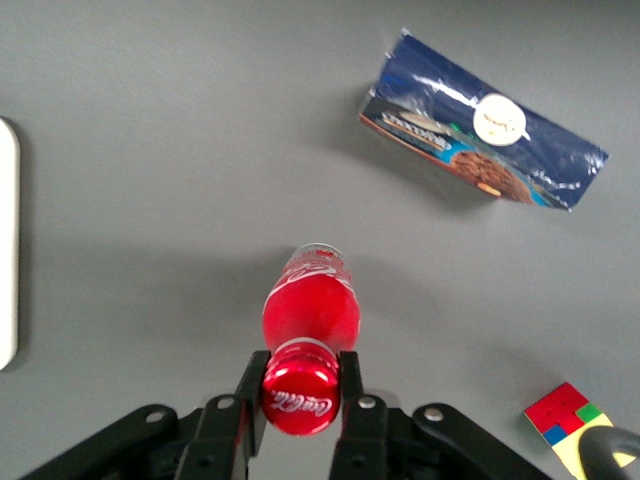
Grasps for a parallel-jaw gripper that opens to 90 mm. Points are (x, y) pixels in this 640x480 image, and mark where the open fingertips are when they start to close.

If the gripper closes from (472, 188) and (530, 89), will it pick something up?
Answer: Yes

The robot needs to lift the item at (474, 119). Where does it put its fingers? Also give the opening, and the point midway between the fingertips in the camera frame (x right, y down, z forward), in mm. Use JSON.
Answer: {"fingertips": [[515, 212], [530, 97]], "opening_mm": 79, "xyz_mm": [139, -59, 269]}

